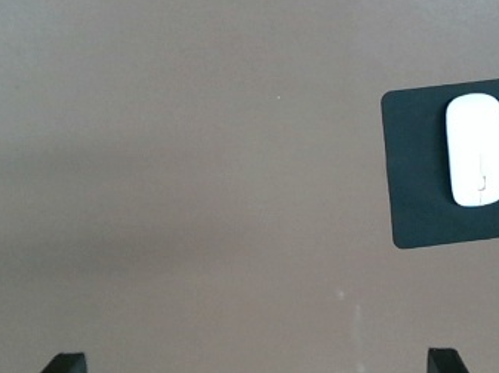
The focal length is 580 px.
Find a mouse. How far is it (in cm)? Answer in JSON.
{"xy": [477, 133], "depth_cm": 55.5}
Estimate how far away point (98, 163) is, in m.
0.56
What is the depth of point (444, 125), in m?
0.57
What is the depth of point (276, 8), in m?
0.54
